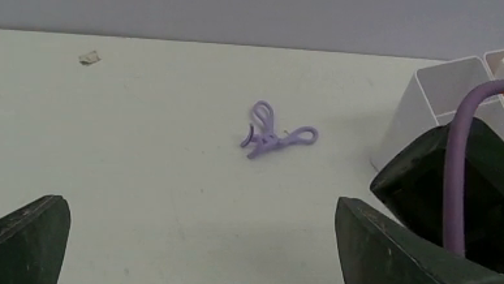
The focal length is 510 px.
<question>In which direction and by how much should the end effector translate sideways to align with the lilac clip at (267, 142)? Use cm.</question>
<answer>6.0 centimeters right</answer>
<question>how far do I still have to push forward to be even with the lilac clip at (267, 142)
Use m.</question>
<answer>0.297 meters</answer>
